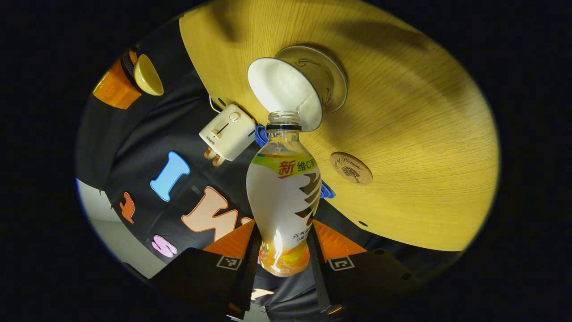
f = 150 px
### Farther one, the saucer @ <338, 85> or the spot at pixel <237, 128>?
The spot at pixel <237, 128>.

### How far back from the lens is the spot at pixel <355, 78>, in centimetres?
9.8 centimetres.

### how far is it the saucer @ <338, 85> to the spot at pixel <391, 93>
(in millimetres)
50 millimetres.

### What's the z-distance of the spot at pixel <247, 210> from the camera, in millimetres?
627 millimetres.

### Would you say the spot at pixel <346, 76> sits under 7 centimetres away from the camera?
No.

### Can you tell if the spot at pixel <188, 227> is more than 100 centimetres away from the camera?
No.

